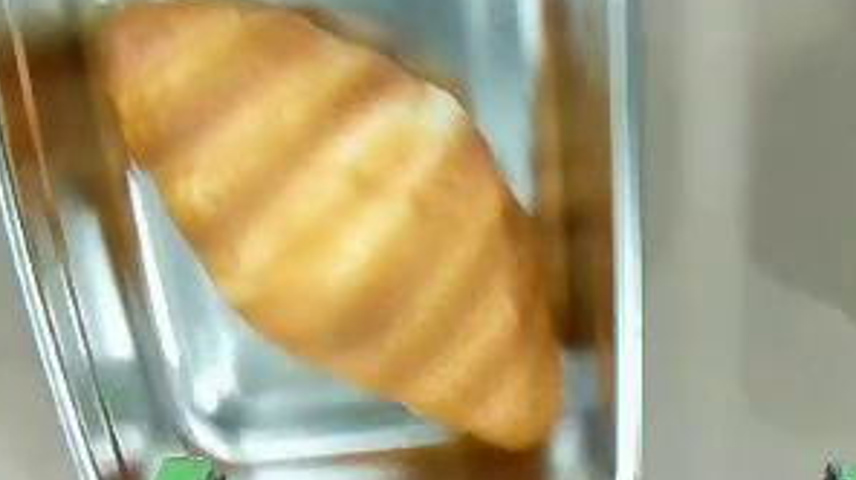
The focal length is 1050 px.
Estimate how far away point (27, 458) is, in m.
0.281
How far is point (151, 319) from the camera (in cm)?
26.1
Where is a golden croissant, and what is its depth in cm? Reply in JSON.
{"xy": [348, 212], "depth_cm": 21.5}
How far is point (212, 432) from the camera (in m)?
0.277
